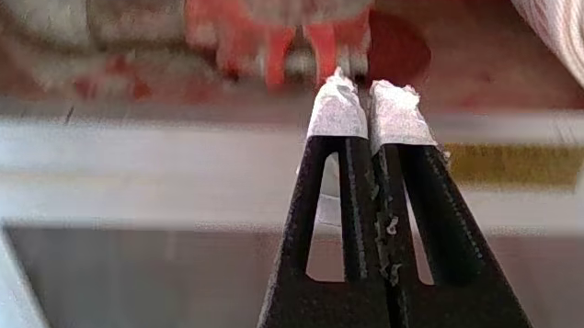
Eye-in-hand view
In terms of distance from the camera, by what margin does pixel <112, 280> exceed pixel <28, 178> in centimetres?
About 6.5 cm
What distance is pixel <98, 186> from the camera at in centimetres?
About 33.5 cm
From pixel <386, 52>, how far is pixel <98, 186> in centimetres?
About 18.8 cm
